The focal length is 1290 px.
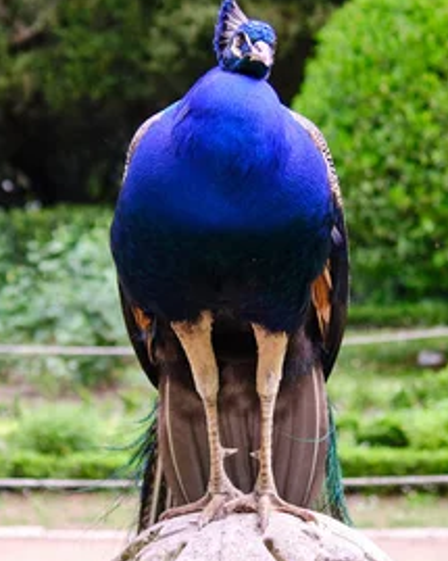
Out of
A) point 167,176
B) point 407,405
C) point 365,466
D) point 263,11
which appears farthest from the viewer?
point 263,11

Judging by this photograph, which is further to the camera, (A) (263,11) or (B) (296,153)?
(A) (263,11)

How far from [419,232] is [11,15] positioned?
641 cm

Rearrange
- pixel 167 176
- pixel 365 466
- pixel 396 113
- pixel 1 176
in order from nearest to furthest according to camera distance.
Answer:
pixel 167 176 → pixel 365 466 → pixel 396 113 → pixel 1 176

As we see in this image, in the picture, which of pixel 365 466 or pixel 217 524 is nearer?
pixel 217 524

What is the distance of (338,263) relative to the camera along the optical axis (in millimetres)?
2646

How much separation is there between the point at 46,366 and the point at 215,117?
7.83 m

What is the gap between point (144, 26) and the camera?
48.0 ft

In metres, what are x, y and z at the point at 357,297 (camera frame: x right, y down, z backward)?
(1.60, 0.20, -15.45)

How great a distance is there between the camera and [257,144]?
213cm

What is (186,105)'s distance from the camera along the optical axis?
2.19 m

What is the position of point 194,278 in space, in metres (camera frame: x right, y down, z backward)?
(-0.05, 0.00, -2.26)

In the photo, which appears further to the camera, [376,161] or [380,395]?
[376,161]

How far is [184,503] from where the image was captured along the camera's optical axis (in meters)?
2.55

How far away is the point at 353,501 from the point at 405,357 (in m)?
4.85

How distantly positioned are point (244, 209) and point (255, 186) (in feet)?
0.14

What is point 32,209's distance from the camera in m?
14.6

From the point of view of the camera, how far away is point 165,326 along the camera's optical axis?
2.50 metres

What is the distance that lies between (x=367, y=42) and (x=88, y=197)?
6.40 metres

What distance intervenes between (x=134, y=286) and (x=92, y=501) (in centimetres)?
537

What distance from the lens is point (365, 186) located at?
10944 millimetres

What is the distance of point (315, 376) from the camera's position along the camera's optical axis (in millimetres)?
2589

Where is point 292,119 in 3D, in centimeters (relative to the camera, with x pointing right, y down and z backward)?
(12, -28, -229)
